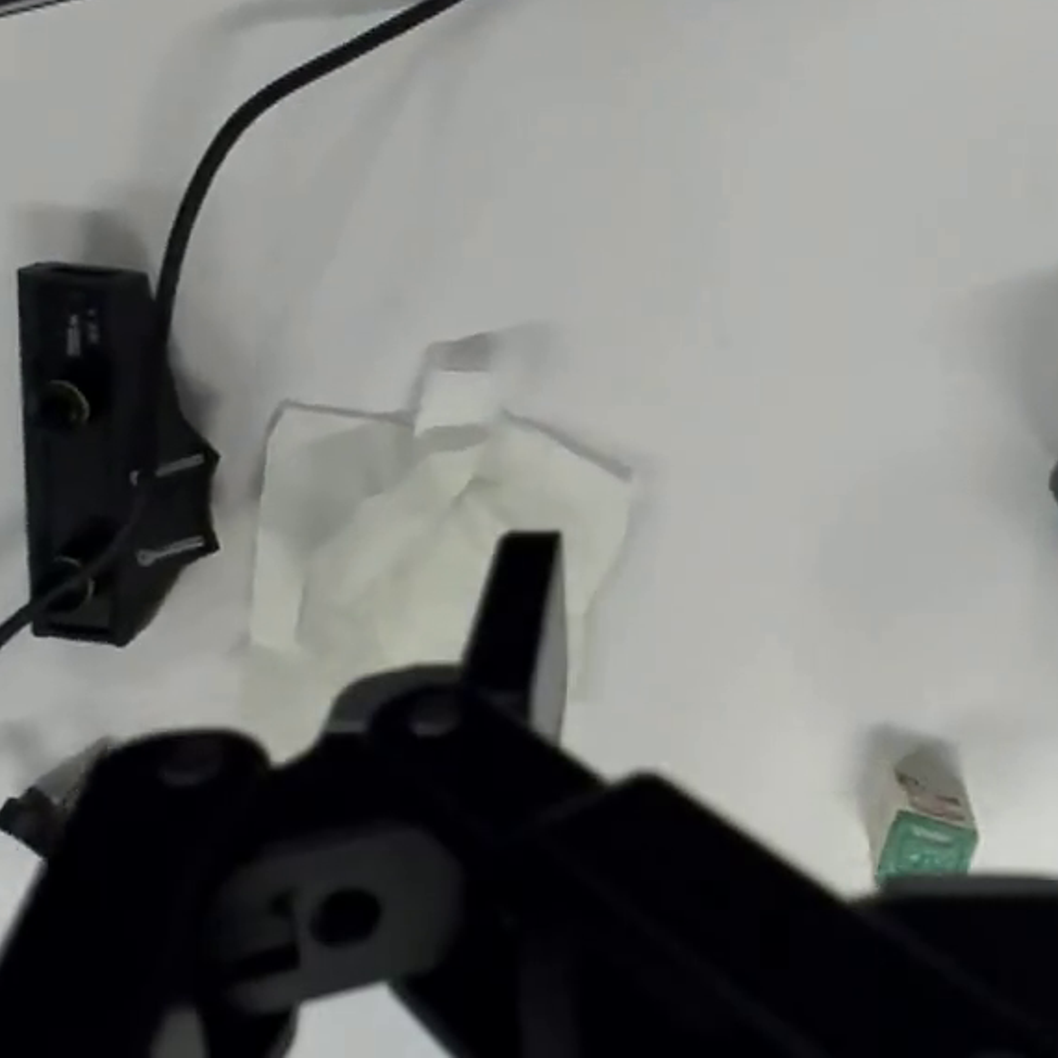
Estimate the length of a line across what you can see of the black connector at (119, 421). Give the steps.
Actual span: about 13.8 cm
Opposite edges: (114, 268), (127, 642)
Apparent span = sqrt((127 - 114)^2 + (642 - 268)^2) = 374 px
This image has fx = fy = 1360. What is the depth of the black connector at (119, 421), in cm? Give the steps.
Distance from the camera = focal length * actual span / apparent span = 1360 * 13.8 / 374 = 50.2 cm
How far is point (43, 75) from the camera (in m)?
0.470
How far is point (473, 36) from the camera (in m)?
0.456
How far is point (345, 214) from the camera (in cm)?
47.2
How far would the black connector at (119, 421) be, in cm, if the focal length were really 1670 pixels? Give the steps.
Distance from the camera = focal length * actual span / apparent span = 1670 * 13.8 / 374 = 61.6 cm
